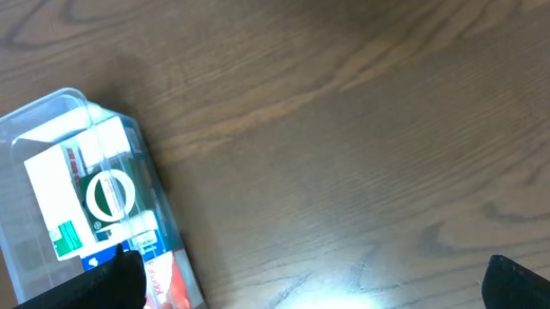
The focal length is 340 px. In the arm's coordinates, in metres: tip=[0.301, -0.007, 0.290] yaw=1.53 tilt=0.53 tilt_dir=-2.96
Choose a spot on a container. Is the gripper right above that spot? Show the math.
Container: pixel (55, 248)
Going straight down, the gripper lands at: (348, 209)
Gap right in the picture: about -0.323 m
Gap up in the picture: about -0.045 m
Picture right, in the arm's axes = (cos(yaw), sin(yaw)) = (cos(1.53), sin(1.53)) = (0.041, 0.999)
Picture up, in the arm's axes = (-sin(yaw), cos(yaw)) = (-0.999, 0.041)
Move = gap right * picture right + gap up * picture up = -0.323 * (0.041, 0.999) + (-0.045) * (-0.999, 0.041) = (0.032, -0.325) m
Target = tip + move = (0.301, -0.007) + (0.032, -0.325) = (0.333, -0.332) m
Length of the move = sqrt(0.032^2 + (-0.325)^2) = 0.327 m
Lined up (within 0.02 m)? 0.327 >= 0.02, so no
